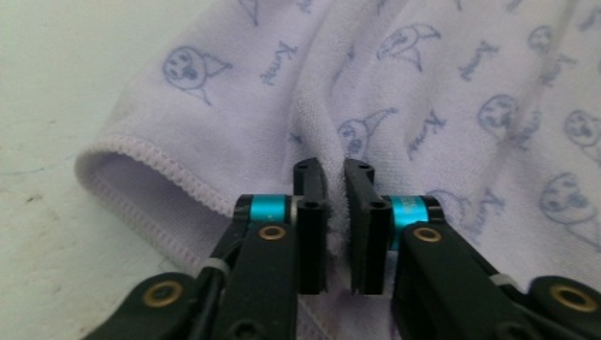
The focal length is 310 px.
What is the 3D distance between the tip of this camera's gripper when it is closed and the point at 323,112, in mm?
29

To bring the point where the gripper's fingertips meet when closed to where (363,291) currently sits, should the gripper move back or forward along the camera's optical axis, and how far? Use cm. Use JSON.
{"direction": "back", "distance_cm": 3.2}

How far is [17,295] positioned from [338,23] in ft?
0.535

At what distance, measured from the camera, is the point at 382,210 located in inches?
3.02

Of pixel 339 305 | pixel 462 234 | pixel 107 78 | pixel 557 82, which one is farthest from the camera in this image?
pixel 557 82

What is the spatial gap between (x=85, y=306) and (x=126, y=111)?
0.066 metres

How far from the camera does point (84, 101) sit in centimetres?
13.1

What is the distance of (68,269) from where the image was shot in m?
0.105

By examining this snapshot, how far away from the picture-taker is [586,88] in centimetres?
16.1

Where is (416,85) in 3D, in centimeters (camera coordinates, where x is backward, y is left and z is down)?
(-13.8, -5.2, -3.8)

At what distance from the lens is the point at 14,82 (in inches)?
5.14

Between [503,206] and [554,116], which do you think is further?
[554,116]

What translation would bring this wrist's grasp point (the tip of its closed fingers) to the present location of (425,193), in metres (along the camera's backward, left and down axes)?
(-0.001, -0.037, 0.001)

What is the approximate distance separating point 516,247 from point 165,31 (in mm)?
179

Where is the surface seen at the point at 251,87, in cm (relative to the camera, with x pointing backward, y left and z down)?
(-13.2, 2.1, -3.6)

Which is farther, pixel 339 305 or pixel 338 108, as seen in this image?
pixel 338 108

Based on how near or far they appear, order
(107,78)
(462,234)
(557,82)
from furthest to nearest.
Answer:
(557,82), (107,78), (462,234)

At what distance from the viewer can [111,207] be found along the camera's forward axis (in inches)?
3.93

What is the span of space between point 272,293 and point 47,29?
170mm

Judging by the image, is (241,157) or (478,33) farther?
(478,33)

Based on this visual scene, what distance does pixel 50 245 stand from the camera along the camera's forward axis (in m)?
0.107

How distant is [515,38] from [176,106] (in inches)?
7.26

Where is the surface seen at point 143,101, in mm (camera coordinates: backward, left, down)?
(-101, 52, -23)

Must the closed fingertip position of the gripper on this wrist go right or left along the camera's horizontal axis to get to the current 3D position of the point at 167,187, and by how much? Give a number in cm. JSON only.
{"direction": "left", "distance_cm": 5.2}

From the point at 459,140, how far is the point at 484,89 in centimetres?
4.3

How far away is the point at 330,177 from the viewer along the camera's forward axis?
0.331ft

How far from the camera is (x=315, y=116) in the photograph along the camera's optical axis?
0.372 ft
